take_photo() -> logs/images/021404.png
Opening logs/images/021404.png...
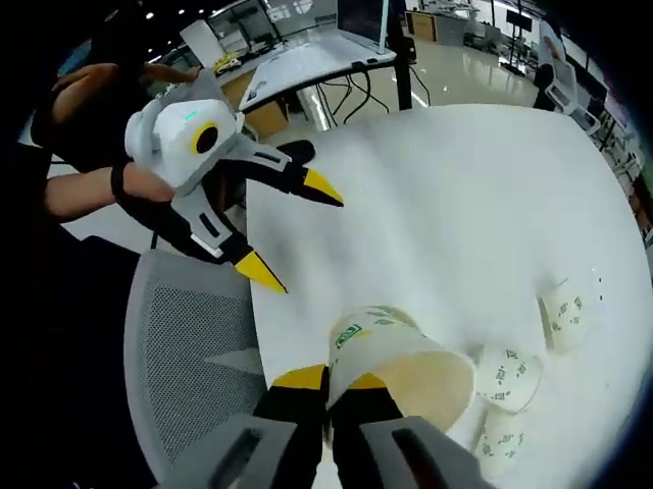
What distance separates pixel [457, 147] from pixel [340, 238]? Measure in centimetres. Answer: 26.8
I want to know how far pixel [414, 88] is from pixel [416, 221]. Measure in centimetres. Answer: 214.6
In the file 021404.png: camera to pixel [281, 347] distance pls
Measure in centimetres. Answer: 25.8
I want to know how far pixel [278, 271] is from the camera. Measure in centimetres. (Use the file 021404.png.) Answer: 29.8
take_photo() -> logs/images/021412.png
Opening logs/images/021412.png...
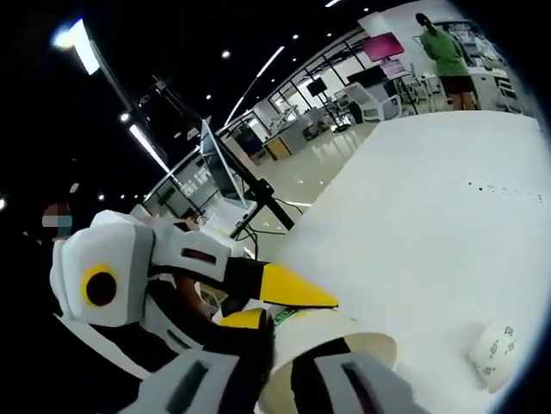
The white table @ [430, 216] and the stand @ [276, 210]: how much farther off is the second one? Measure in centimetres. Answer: 36.8
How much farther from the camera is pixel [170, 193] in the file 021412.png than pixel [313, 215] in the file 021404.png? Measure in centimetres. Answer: 460.6
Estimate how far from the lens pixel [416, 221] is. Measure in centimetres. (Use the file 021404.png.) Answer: 26.7
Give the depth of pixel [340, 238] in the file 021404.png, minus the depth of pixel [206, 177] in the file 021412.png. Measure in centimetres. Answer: -498.5
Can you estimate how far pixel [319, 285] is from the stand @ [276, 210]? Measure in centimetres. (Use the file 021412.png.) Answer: 34.5
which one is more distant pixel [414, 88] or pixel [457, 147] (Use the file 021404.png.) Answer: pixel [414, 88]
